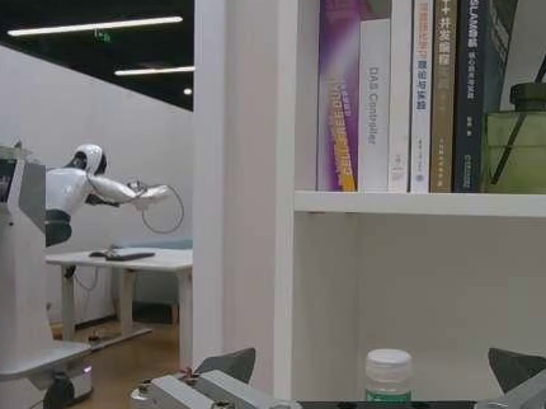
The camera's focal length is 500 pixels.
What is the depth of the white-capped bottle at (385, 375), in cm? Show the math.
Real span ≈ 4.0 cm
Endpoints: (365, 375), (412, 375)
Span in pixels = 412 − 365 = 47 px
Distance = focal length × real span / span in pixels = 500 × 4.0 / 47 = 42.6 cm
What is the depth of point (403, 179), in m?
0.476
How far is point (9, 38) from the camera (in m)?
5.771
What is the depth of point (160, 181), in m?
4.679
